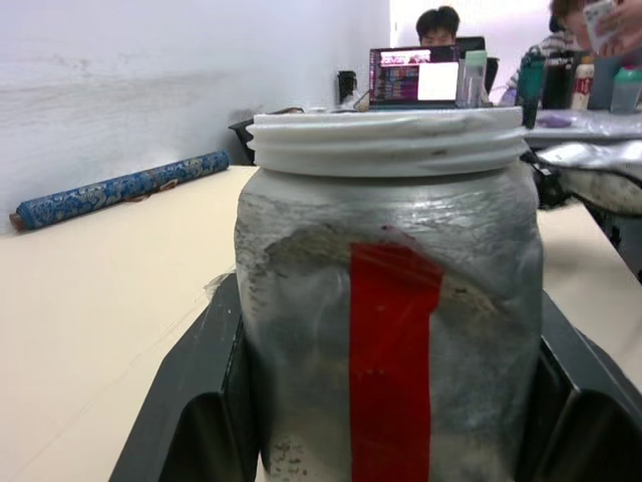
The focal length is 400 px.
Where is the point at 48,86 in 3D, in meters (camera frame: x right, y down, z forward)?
(-0.494, -0.270, 0.681)

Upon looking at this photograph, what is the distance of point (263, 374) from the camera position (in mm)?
65

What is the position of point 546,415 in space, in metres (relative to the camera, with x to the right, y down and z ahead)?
(0.034, 0.028, 0.061)

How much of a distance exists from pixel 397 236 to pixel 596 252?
0.50m

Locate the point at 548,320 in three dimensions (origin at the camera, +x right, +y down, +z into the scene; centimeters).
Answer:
(3.8, 1.4, 6.7)

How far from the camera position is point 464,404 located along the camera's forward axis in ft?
0.20

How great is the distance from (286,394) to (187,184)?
82.3 centimetres

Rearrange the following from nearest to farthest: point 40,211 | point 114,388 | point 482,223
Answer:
point 482,223
point 114,388
point 40,211

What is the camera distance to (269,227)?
2.37 inches

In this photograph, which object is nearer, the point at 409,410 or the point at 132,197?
the point at 409,410

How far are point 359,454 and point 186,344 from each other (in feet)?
0.11

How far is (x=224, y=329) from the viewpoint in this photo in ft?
0.22

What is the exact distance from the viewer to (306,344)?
0.198ft

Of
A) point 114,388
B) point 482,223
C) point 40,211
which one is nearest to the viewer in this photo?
point 482,223

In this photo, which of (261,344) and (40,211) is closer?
(261,344)

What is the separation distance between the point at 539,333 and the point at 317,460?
1.66 inches

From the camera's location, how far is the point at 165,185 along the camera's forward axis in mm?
818

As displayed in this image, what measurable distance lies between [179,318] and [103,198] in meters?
0.48

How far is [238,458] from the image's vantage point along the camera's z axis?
0.211 feet

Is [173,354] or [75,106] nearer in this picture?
[173,354]

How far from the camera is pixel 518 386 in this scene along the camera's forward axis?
0.201ft

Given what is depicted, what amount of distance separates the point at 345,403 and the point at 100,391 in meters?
0.29

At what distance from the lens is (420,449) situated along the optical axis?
6.1 centimetres
